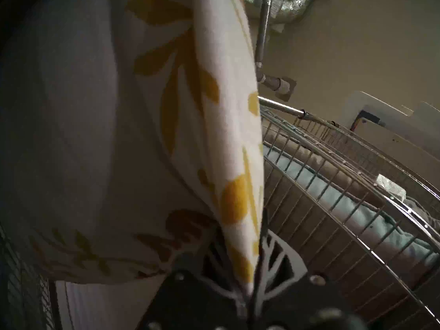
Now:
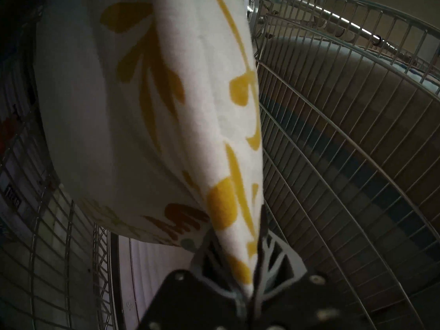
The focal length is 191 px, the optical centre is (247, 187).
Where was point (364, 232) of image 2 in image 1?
hidden
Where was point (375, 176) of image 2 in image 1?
hidden
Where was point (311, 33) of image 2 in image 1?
hidden
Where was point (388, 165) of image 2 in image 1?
hidden
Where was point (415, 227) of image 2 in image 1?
hidden
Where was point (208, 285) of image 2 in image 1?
on the gripper
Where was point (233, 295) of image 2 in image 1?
on the gripper
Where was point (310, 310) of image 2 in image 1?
on the gripper
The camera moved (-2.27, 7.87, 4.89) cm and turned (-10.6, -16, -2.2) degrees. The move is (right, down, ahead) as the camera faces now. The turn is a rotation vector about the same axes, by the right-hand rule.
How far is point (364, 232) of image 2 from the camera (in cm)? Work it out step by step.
In image 1: hidden, so can't triangulate
Depth ~ 23.6 cm
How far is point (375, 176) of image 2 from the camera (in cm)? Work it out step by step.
In image 1: hidden, so can't triangulate
Depth ~ 21.5 cm
